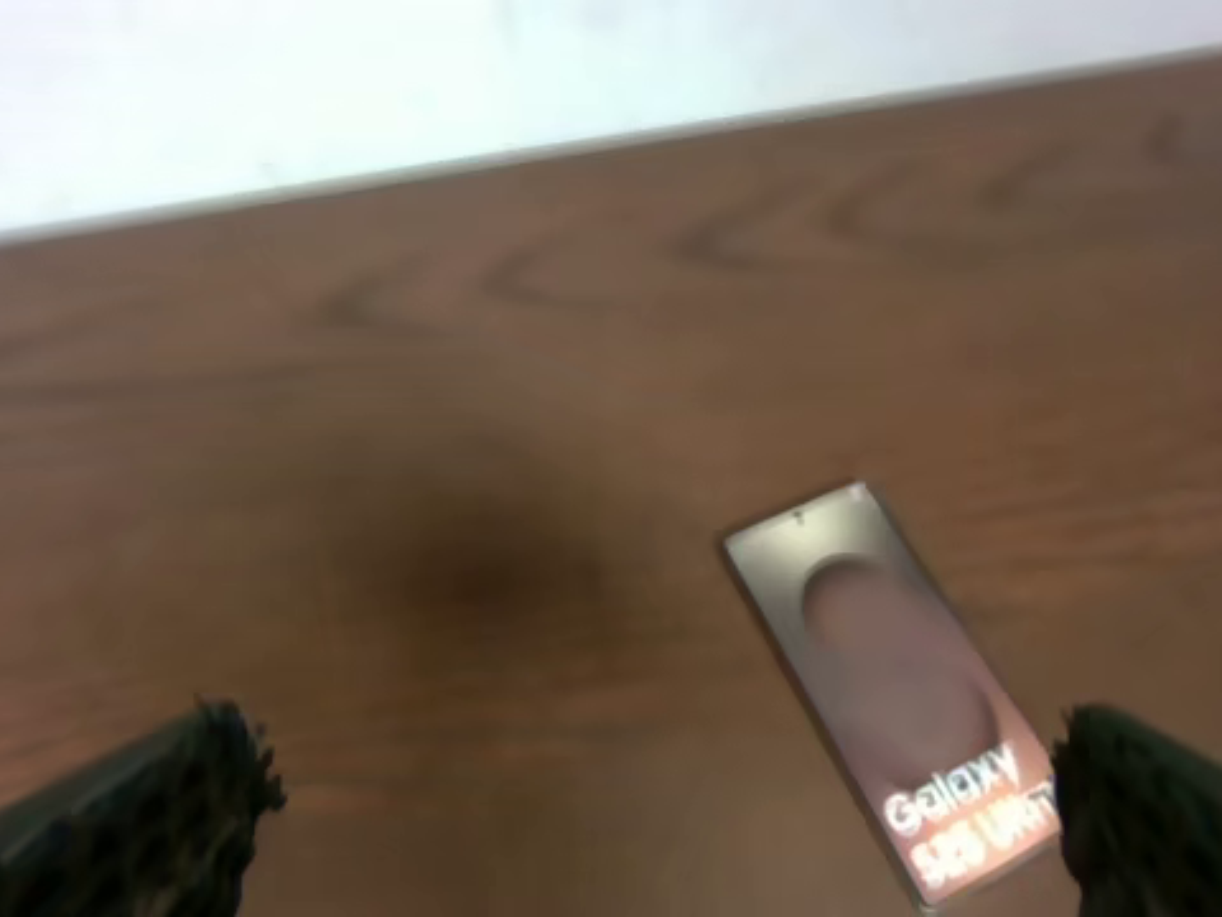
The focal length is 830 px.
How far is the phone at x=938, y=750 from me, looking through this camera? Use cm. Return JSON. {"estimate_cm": 32.4}
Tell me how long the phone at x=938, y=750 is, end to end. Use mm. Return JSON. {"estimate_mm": 162}
